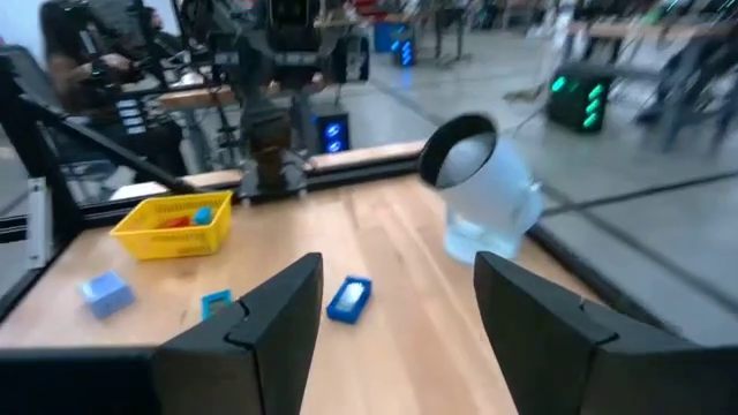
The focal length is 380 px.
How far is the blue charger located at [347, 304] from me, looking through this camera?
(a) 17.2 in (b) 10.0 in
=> a
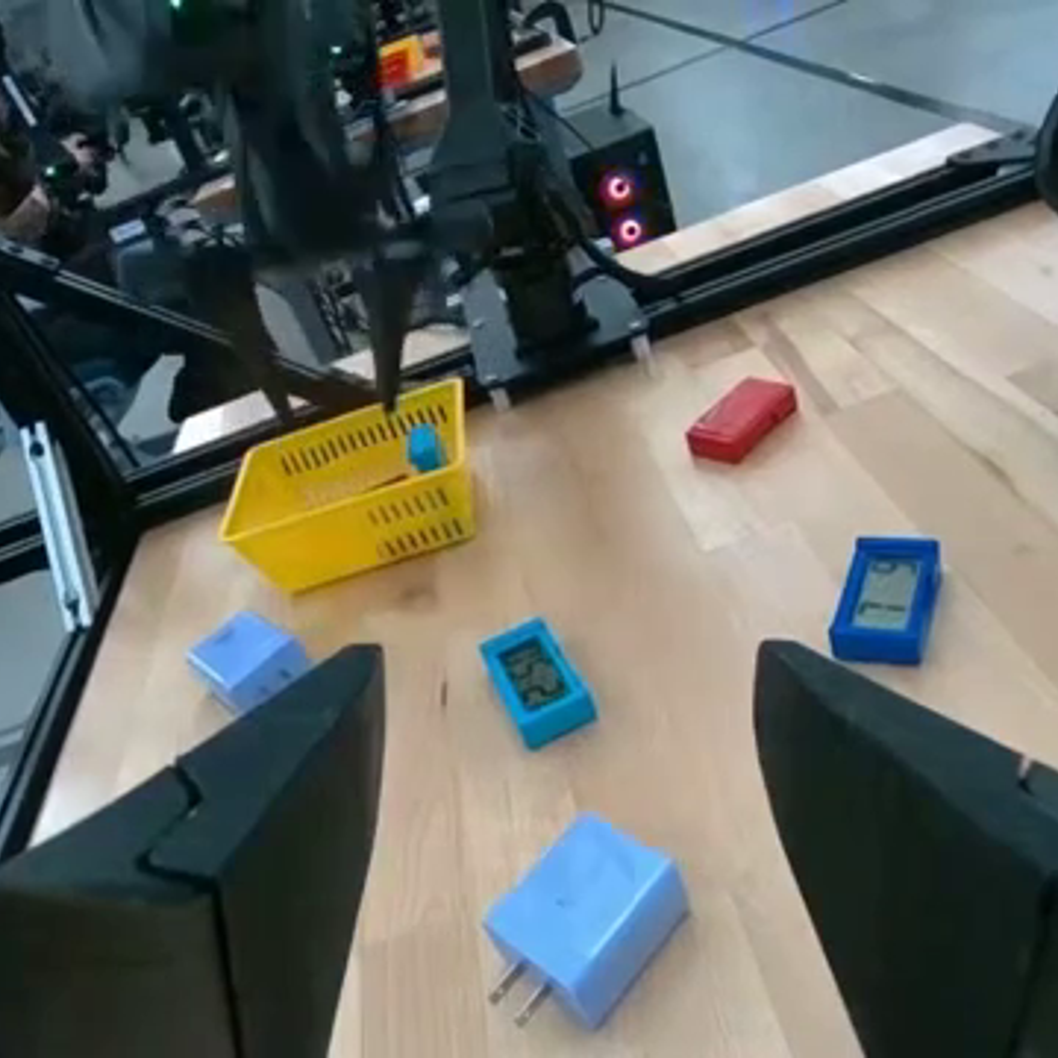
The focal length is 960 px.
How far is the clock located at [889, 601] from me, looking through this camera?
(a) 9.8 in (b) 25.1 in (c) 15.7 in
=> c
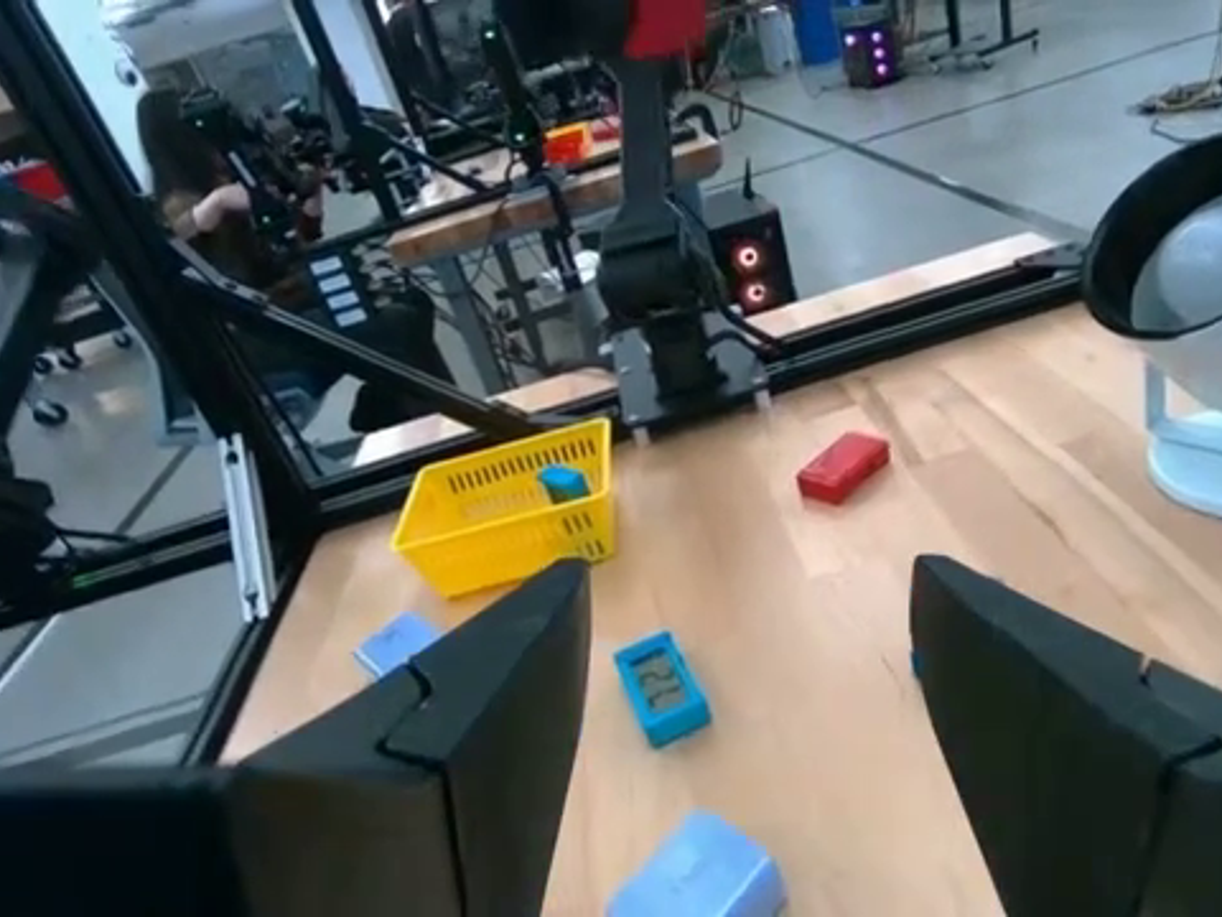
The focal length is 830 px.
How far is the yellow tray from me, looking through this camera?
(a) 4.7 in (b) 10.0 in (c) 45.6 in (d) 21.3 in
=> d
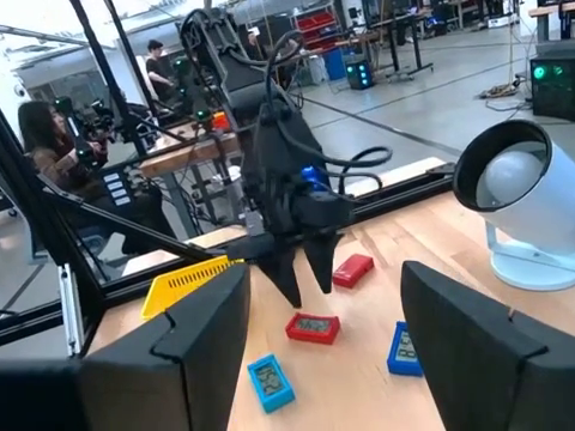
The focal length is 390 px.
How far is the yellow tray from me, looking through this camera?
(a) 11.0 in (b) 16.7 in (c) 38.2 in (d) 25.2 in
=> d
